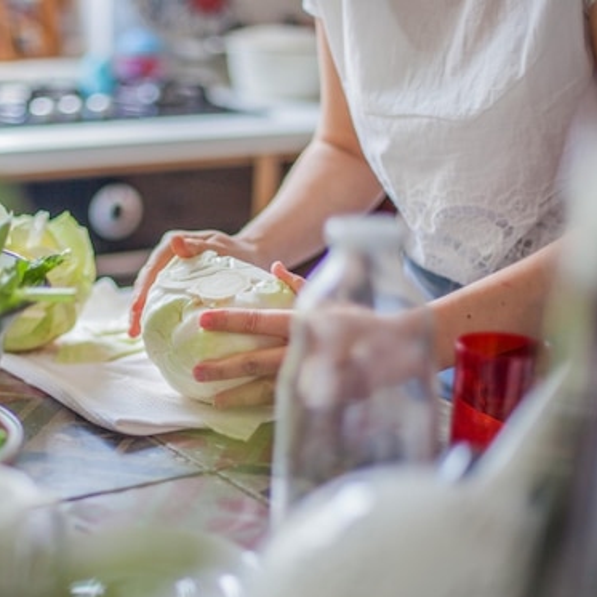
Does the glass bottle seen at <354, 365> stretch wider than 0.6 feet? no
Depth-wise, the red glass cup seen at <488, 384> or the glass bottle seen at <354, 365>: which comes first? glass bottle
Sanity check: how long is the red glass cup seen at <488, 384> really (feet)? 0.3
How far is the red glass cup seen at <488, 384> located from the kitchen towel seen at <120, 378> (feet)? 1.2
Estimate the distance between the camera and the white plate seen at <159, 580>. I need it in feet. 4.2
